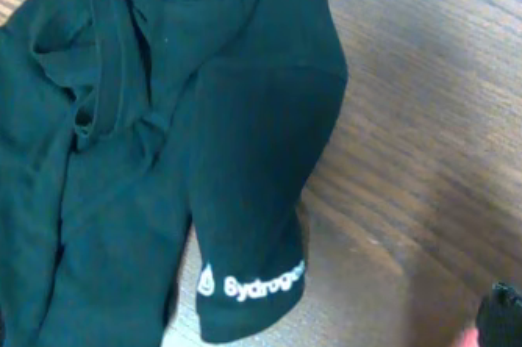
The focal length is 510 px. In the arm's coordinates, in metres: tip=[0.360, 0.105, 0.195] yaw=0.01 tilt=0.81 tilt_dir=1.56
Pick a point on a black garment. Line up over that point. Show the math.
Black garment: pixel (133, 118)
Where the gripper would land: (235, 319)
Error right in the image ~ -0.061 m
Error up in the image ~ 0.111 m
Image right, in the arm's axes = (cos(yaw), sin(yaw)) = (cos(0.01), sin(0.01)) = (1.000, 0.010)
Image up, in the arm's axes = (-sin(yaw), cos(yaw)) = (-0.010, 1.000)
Move = error right * image right + error up * image up = -0.061 * (1.000, 0.010) + 0.111 * (-0.010, 1.000) = (-0.062, 0.110) m
Target = tip + move = (0.360, 0.105) + (-0.062, 0.110) = (0.298, 0.215) m
Length of the move = sqrt((-0.062)**2 + 0.110**2) = 0.126 m
Lined up before moving (within 0.02 m)? 0.126 >= 0.02, so no
